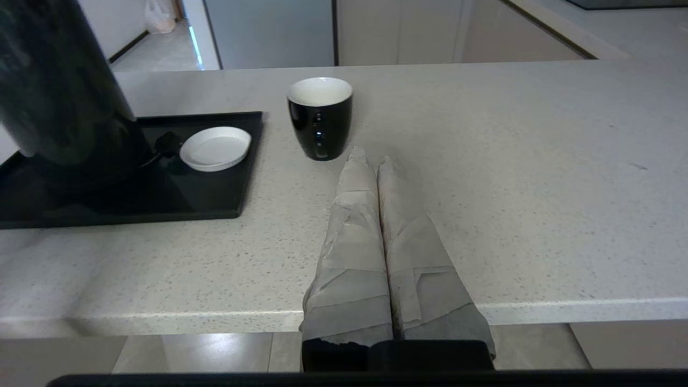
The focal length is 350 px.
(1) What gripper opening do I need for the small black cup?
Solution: ~3.1 inches
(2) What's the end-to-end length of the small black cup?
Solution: ~4.8 inches
